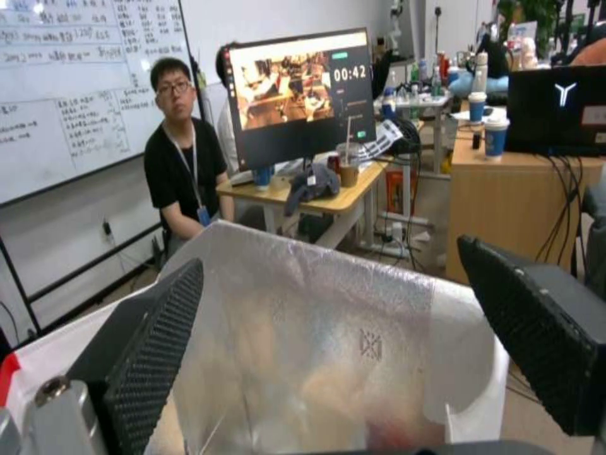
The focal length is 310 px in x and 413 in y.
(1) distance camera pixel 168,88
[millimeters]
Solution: 1463
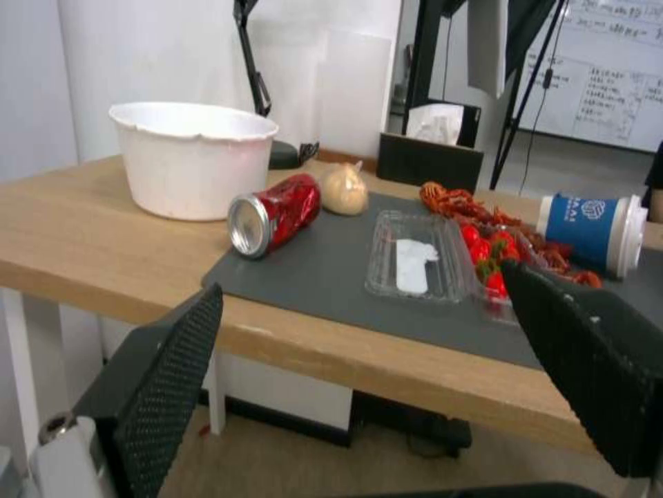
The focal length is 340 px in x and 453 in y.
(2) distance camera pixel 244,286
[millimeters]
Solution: 338
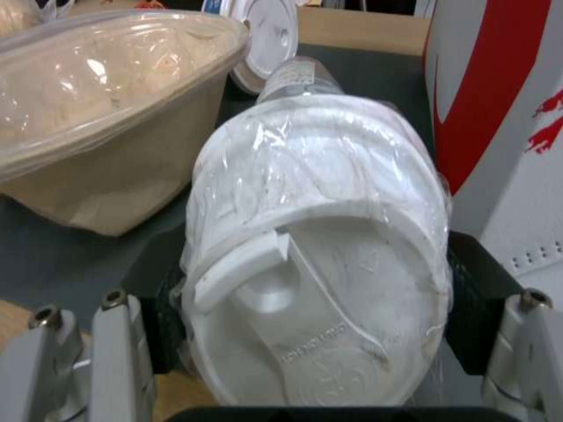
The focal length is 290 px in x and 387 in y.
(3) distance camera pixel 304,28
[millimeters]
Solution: 478
